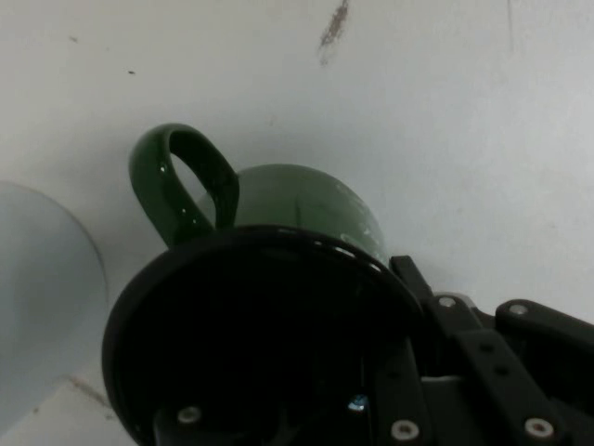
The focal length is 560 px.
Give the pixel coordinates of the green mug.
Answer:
[306, 213]

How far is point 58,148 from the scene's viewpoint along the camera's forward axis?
260 millimetres

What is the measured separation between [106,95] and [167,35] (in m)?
0.039

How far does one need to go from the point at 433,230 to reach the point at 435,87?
6.2 centimetres

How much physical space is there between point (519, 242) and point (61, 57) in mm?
220

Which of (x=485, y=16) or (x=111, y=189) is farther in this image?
(x=111, y=189)

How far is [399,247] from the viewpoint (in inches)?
9.99

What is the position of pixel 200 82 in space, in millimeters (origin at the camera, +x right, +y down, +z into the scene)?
(-43, -62, 251)

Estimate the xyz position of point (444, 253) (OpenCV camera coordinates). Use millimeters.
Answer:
(65, 14, 252)

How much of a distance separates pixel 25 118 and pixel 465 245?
0.208m

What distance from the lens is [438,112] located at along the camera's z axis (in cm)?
24.3

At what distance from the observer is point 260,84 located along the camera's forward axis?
0.814ft

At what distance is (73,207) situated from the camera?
262mm

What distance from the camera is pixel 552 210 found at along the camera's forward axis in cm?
24.5

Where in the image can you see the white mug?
(43, 289)

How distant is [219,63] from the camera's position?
0.817ft

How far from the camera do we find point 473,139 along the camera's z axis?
243 mm

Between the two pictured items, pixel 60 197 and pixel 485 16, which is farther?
pixel 60 197
